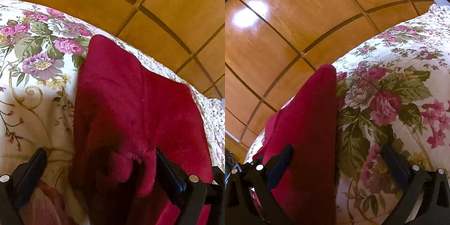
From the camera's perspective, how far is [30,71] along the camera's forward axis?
148 mm

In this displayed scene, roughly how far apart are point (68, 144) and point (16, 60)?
130 millimetres

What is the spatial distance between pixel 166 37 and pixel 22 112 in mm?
568

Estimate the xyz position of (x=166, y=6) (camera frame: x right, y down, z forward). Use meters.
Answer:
(0.205, -0.375, 0.374)

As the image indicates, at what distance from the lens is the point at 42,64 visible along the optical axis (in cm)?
16.6

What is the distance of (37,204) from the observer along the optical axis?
0.07 metres

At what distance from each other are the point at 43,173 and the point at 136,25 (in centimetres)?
51.3

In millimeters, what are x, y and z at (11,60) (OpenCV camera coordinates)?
(-127, -68, 137)

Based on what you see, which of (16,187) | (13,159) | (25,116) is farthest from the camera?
(25,116)

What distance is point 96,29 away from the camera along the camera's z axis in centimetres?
36.7

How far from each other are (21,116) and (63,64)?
0.11 m

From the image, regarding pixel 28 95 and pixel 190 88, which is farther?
pixel 190 88

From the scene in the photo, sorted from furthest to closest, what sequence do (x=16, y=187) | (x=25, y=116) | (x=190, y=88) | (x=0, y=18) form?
1. (x=190, y=88)
2. (x=0, y=18)
3. (x=25, y=116)
4. (x=16, y=187)

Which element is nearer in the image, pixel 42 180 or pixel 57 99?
pixel 42 180

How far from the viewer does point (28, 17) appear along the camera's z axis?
0.19m

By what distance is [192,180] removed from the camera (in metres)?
0.07

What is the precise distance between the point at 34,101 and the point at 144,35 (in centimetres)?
48.5

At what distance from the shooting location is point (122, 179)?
82 mm

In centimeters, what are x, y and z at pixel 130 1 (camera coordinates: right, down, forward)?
(6.7, -36.0, 35.4)

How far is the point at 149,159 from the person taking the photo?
8.4 cm

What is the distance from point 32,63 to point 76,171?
0.15m

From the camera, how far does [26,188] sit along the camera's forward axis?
6.4 centimetres

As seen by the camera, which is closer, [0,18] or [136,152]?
[136,152]
